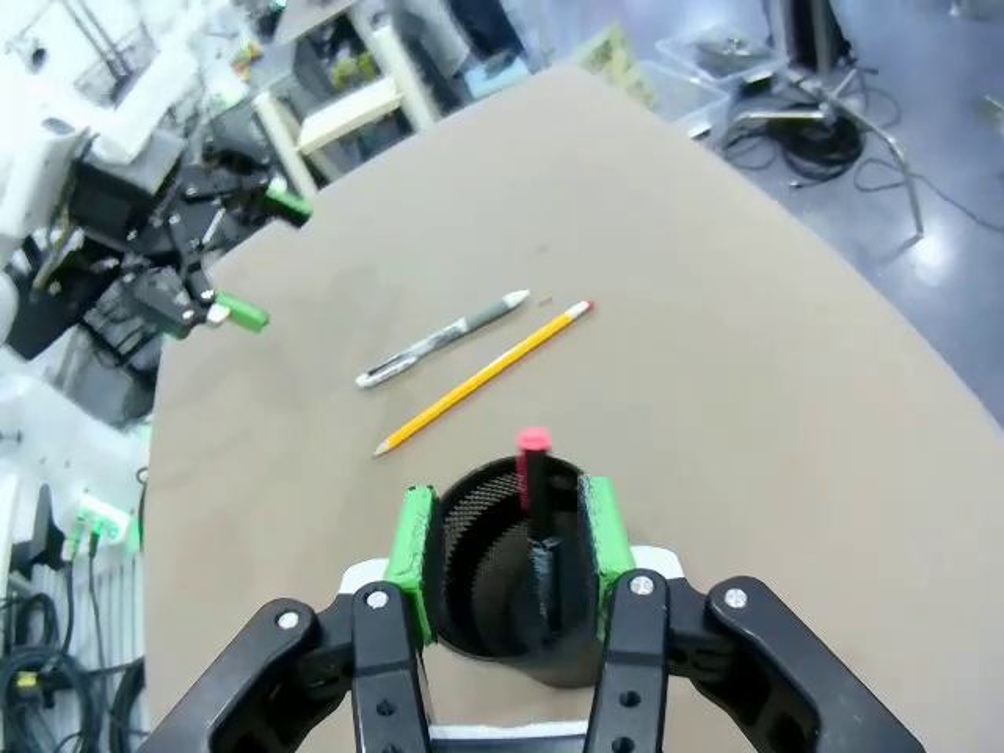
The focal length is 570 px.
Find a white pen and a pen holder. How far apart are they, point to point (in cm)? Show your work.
White pen: pixel (451, 333), depth: about 41.4 cm
Pen holder: pixel (479, 592), depth: about 24.1 cm
Difference across the image: about 13.3 cm
Depth difference = 41.4 - 24.1 = 17.3 cm
Total distance = sqrt(difference across the image^2 + depth difference^2) = sqrt(13.3^2 + 17.3^2) = 21.8 cm
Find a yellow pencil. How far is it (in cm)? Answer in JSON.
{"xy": [556, 325], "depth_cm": 38.2}
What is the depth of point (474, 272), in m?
0.46
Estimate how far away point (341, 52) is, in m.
2.47
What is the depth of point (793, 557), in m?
0.25
